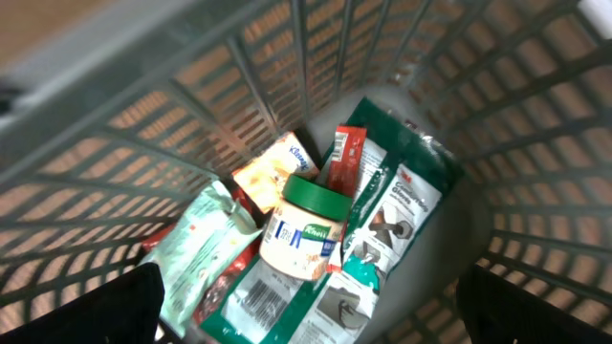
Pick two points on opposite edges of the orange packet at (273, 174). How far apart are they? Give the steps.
Actual size ~ 7.3 cm
Edge pixels: (248, 194), (305, 151)
Apparent size = sqrt((305 - 248)**2 + (194 - 151)**2) = 71 px
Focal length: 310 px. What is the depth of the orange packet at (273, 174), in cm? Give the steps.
Distance = focal length * actual size / apparent size = 310 * 7.3 / 71 = 31.9 cm
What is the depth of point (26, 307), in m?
0.207
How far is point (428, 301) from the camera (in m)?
0.318
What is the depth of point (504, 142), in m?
0.268
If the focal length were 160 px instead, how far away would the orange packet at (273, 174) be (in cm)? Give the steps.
Distance = focal length * actual size / apparent size = 160 * 7.3 / 71 = 16.5 cm
